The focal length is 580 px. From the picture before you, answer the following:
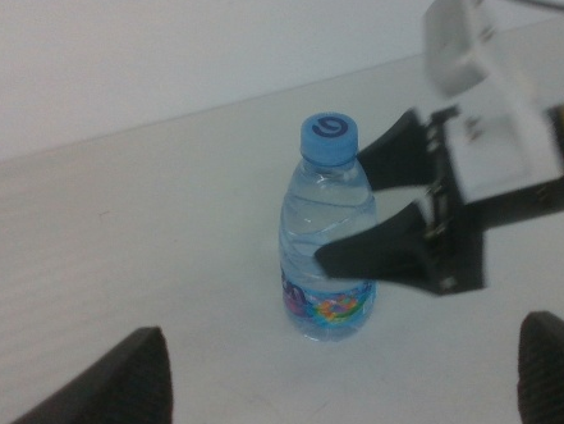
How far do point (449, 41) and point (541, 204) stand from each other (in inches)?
3.58

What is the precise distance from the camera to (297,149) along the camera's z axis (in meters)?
0.59

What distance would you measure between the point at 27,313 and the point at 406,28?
51.4 centimetres

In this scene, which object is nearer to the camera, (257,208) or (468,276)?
(468,276)

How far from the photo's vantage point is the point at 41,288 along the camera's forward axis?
47.4cm

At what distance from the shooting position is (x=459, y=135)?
29.8 centimetres

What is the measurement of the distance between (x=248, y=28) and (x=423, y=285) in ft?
1.34

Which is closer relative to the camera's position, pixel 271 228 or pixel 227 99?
pixel 271 228

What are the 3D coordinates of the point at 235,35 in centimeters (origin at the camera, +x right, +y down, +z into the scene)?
(-4.8, -18.7, 62.0)

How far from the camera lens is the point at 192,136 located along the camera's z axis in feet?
2.04

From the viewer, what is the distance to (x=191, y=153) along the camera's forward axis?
1.966ft

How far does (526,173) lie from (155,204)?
0.36 meters

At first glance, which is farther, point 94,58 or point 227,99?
point 227,99

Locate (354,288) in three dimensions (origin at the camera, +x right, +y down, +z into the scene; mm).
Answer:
(48, 51, 379)

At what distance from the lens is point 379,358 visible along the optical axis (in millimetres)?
400

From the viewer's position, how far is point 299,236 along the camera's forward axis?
0.35 metres

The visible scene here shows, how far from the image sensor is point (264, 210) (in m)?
0.53

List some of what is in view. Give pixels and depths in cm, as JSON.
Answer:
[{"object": "bottle", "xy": [326, 226], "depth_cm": 34.3}]
